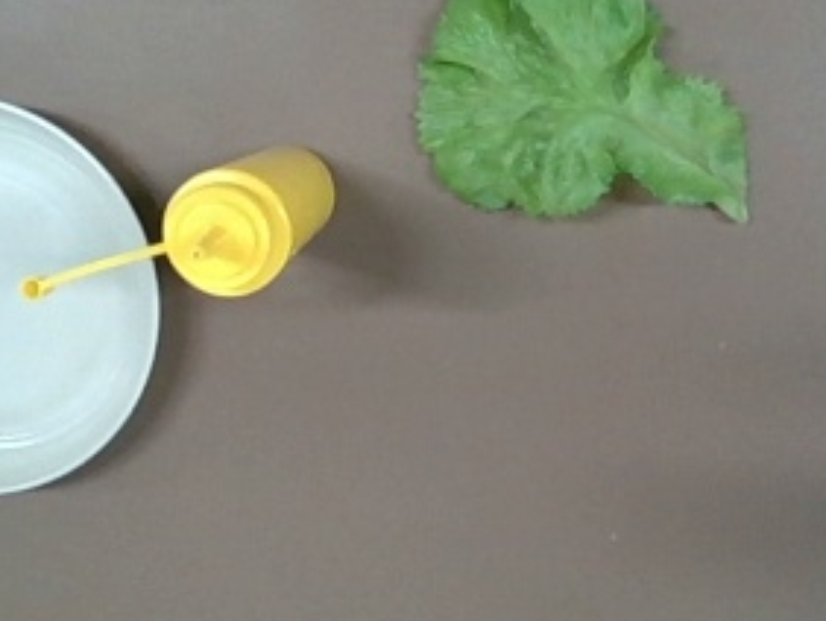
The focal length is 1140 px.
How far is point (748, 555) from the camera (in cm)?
57.2
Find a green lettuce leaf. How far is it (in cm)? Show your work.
Pixel: (549, 98)
Endpoints: (423, 91), (728, 99)
Span in pixels = sqrt((728 - 423)^2 + (99 - 91)^2) = 305 px
Actual span ≈ 14.2 cm
Distance = focal length * actual span / span in pixels = 1140 * 14.2 / 305 = 53.1 cm
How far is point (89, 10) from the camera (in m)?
0.545
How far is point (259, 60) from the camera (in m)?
0.544
